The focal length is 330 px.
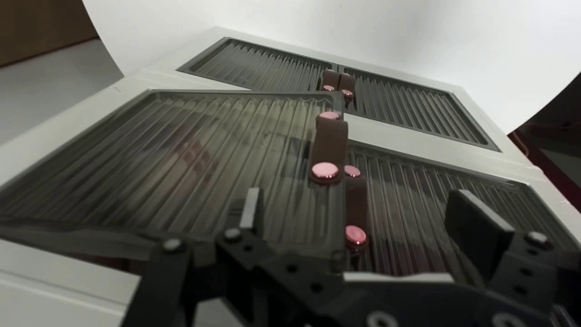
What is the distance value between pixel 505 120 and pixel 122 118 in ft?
2.037

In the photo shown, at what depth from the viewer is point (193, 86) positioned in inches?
15.31

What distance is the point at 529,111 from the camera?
1.938 ft

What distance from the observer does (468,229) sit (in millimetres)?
142

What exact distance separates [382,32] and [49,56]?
1146mm

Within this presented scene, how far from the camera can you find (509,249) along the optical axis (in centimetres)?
10.6

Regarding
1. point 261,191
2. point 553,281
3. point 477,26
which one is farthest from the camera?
point 477,26

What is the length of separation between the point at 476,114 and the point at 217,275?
19.34 inches

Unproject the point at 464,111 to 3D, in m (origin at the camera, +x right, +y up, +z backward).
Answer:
(0.253, 0.078, -0.489)

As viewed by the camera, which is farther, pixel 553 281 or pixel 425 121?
pixel 425 121

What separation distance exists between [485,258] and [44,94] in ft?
3.748

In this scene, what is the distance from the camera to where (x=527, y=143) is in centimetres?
113.1

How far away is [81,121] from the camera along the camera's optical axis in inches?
10.99

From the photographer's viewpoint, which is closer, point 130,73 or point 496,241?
point 496,241

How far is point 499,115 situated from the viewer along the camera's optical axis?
60.0 centimetres

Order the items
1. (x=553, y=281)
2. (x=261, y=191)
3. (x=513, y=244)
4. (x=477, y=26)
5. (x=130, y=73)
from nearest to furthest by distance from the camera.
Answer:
(x=553, y=281)
(x=513, y=244)
(x=261, y=191)
(x=477, y=26)
(x=130, y=73)

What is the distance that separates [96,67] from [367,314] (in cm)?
130.5

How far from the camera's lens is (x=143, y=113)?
1.002 feet

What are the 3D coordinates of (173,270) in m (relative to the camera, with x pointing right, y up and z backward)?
(-0.034, -0.031, -0.097)

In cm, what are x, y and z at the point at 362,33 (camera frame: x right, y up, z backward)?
(12.1, 22.3, -56.8)

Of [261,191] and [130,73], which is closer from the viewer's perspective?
[261,191]

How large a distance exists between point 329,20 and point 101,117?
0.414m

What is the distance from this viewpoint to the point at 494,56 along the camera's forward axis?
21.85 inches
